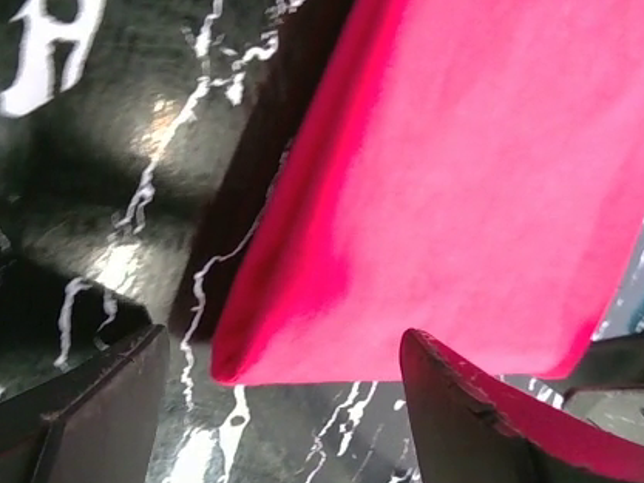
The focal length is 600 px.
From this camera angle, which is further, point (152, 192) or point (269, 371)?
point (269, 371)

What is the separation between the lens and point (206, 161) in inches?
5.45

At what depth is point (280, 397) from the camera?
198mm

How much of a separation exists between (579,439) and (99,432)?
7.4 centimetres

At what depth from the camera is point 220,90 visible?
5.24 inches

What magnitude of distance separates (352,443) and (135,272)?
5.77 inches

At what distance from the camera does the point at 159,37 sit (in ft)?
0.388

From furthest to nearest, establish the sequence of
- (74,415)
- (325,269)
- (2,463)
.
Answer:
(325,269) > (74,415) > (2,463)

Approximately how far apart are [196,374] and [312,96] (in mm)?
81

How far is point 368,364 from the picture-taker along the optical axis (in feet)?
0.632

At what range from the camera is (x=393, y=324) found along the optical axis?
0.190 m

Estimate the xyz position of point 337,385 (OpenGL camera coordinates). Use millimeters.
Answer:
(5, -53, -220)

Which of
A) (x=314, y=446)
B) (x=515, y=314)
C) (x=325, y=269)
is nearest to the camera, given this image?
(x=325, y=269)

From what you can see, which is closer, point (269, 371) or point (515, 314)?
point (269, 371)

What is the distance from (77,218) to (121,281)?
20mm

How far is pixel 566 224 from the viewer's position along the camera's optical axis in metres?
0.256

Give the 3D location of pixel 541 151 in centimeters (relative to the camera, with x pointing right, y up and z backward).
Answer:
(7.6, 3.1, -21.4)

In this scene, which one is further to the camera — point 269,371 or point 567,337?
point 567,337

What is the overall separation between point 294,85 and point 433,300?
0.091 m

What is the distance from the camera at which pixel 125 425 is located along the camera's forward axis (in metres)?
0.115

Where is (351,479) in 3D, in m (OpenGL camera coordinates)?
(0.013, -0.105, -0.261)

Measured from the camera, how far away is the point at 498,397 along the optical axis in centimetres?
9.9
